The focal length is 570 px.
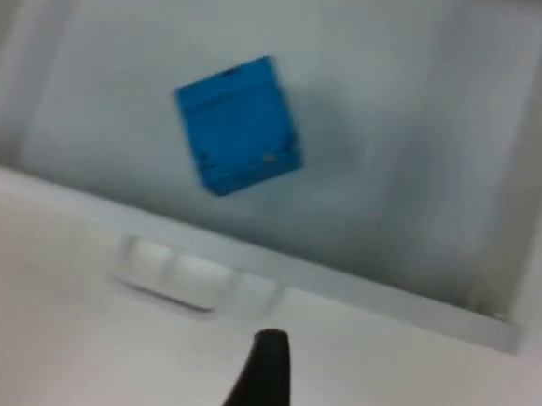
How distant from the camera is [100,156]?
344mm

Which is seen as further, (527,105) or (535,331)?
(527,105)

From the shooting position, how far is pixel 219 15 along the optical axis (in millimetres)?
367

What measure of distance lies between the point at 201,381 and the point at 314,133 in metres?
0.157

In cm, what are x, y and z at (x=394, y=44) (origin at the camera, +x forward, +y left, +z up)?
(35.4, -7.5, 9.7)

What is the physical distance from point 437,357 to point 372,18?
0.204 metres

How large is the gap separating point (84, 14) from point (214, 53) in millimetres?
90

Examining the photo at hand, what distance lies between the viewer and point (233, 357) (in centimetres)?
30.7

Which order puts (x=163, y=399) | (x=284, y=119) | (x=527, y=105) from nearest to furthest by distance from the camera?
1. (x=284, y=119)
2. (x=163, y=399)
3. (x=527, y=105)

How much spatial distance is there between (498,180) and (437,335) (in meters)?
0.096

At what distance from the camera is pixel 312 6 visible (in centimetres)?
36.2

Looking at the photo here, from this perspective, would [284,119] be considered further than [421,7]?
No

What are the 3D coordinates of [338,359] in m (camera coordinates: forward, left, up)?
(0.304, -0.036, -0.084)

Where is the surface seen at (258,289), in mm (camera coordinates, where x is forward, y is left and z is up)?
(317, 7, -49)

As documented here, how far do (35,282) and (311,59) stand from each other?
210mm

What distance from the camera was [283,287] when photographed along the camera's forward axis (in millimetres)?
316

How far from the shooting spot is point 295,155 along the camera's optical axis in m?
0.293

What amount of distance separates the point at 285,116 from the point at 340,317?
0.114m

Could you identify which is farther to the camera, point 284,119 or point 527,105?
point 527,105

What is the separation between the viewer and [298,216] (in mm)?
328

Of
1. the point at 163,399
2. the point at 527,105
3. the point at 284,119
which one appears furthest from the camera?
the point at 527,105

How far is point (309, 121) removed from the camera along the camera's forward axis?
344mm

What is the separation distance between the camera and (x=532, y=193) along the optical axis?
0.325 m
